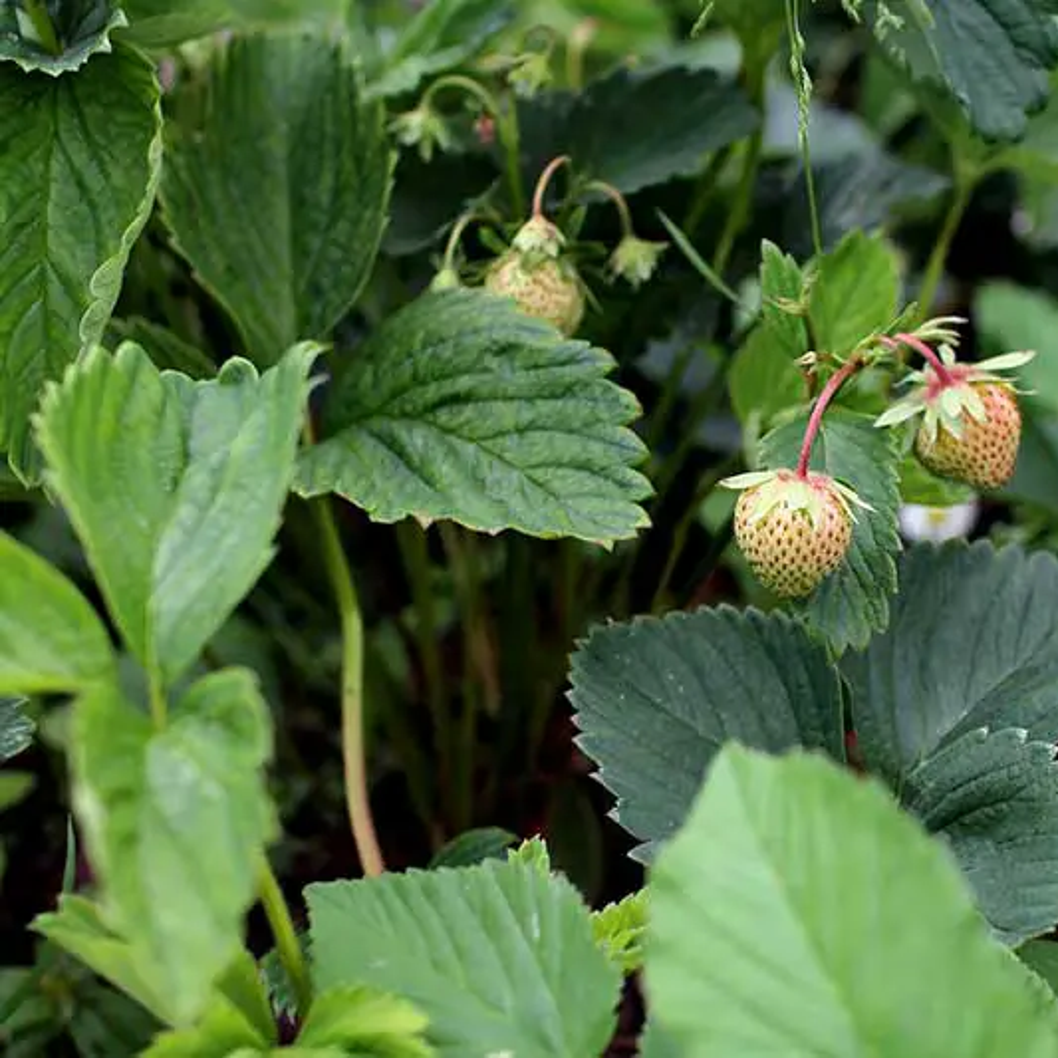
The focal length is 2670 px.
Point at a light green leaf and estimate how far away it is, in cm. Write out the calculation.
Position in the image: (479, 425)
Endpoints: (328, 397), (642, 457)
Size in the image = √((642 − 328)² + (457 − 397)²) = 320 px
Actual size ≈ 5.2 cm
Distance = focal length × actual size / size in the image = 2670 × 5.2 / 320 = 43.4 cm
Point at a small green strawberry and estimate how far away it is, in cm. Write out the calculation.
Position in the image: (965, 419)
Endpoints: (941, 348), (989, 491)
Size in the image = √((989 − 941)² + (491 − 348)²) = 151 px
Actual size ≈ 2.4 cm
Distance = focal length × actual size / size in the image = 2670 × 2.4 / 151 = 42.4 cm
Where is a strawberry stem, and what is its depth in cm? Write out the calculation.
Position in the image: (822, 409)
Endpoints: (794, 471), (850, 358)
Size in the image = √((850 − 794)² + (471 − 358)²) = 126 px
Actual size ≈ 2.0 cm
Distance = focal length × actual size / size in the image = 2670 × 2.0 / 126 = 42.4 cm
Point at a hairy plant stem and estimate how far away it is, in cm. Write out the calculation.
Position in the image: (352, 691)
Endpoints: (324, 497), (368, 874)
Size in the image = √((368 − 324)² + (874 − 497)²) = 380 px
Actual size ≈ 6.5 cm
Distance = focal length × actual size / size in the image = 2670 × 6.5 / 380 = 45.7 cm
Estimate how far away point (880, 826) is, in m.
0.331
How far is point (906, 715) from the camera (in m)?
0.440
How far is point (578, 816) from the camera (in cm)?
51.3
